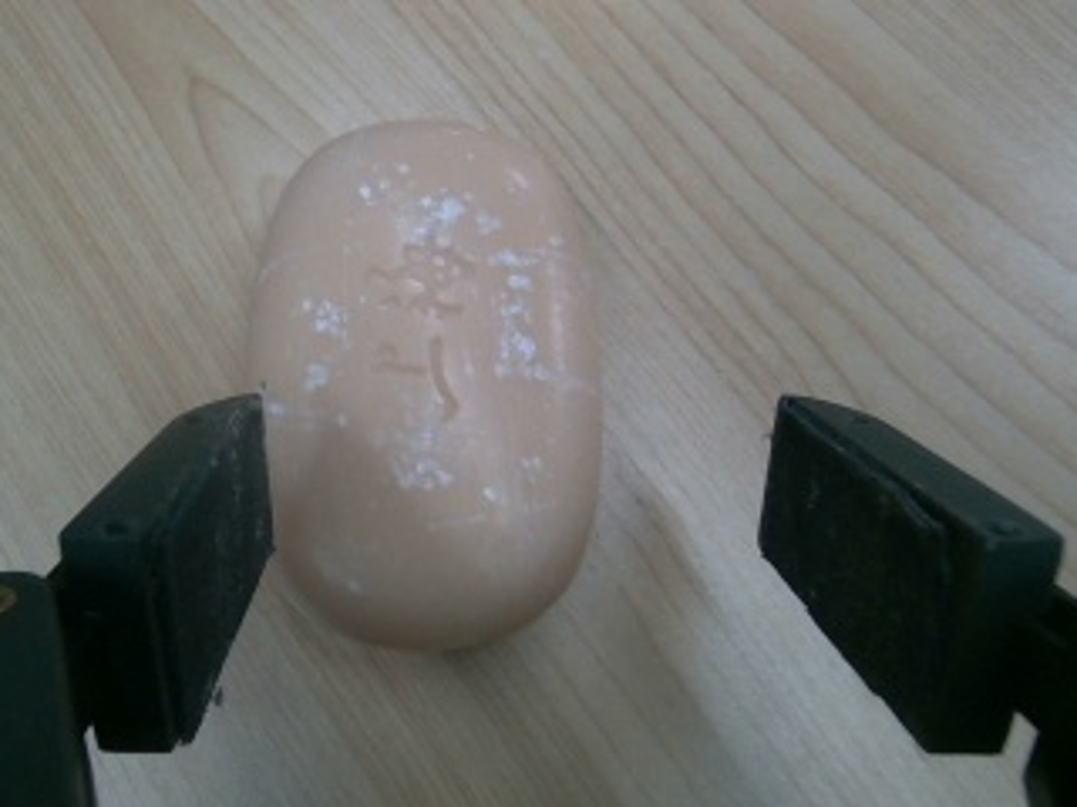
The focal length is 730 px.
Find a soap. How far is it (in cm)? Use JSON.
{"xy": [429, 381], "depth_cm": 10.9}
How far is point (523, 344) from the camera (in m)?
0.111
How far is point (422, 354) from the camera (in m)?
0.110
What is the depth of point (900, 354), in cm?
13.8
